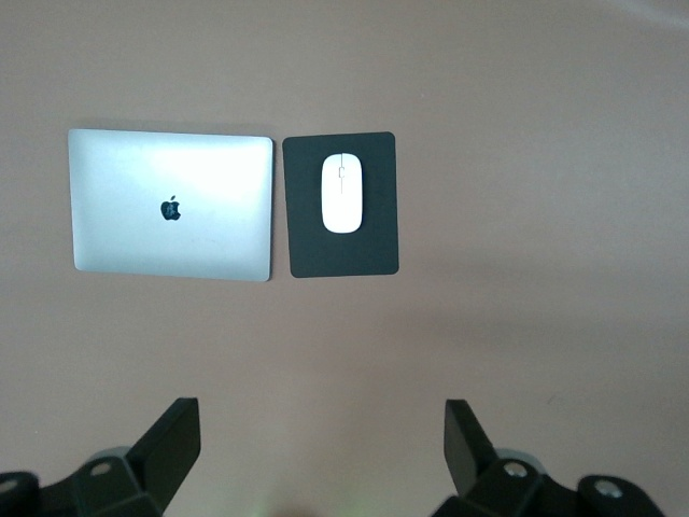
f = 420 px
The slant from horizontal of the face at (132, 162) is 2 deg.
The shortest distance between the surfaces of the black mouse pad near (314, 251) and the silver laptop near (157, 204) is 0.6 in.
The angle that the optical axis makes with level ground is 82 deg.
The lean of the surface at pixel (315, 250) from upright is 90 deg.
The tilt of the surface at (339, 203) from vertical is 89 deg.
